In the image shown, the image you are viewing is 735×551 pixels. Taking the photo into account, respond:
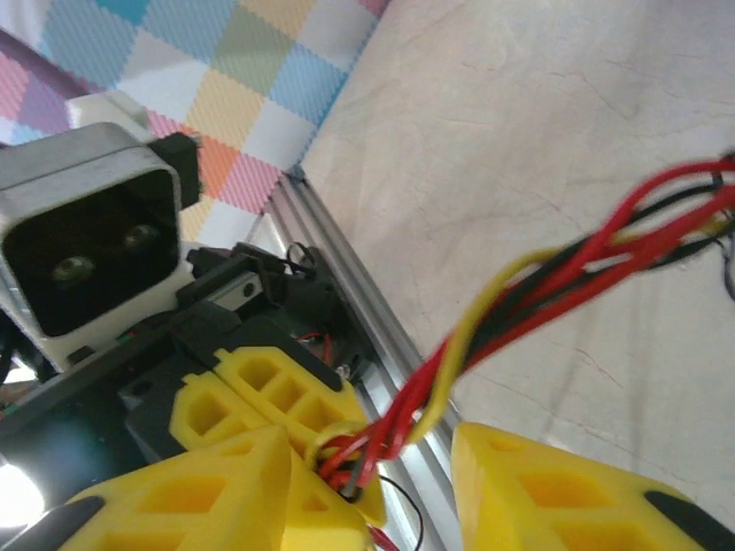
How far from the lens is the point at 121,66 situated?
563mm

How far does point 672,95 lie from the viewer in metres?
0.26

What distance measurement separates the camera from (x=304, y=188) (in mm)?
643

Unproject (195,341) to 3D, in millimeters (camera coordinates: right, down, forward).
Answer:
(-52, 20, 141)

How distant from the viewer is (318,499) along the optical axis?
0.12 meters

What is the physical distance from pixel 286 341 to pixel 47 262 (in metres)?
0.07

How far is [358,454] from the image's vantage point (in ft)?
0.36

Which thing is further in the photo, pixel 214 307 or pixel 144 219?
pixel 214 307

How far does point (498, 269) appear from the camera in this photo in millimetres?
327

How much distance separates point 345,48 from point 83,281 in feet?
2.07

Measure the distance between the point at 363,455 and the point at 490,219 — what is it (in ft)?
0.90

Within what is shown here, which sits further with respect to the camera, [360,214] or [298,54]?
[298,54]

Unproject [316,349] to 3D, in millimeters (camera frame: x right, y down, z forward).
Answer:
(-47, 75, 466)

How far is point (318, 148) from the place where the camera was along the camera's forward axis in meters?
0.64

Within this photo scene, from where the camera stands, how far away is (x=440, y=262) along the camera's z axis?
0.38 metres

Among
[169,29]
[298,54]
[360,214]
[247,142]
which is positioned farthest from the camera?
[247,142]

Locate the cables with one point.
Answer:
(517, 299)

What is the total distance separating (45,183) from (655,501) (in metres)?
0.12
